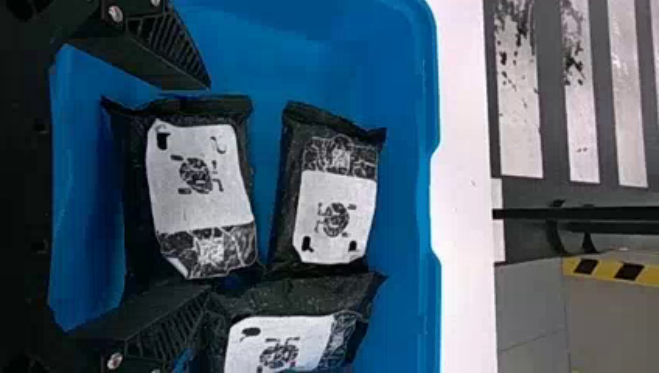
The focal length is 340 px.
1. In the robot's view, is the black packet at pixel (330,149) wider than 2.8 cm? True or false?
true
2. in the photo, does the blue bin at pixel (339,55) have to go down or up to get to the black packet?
down
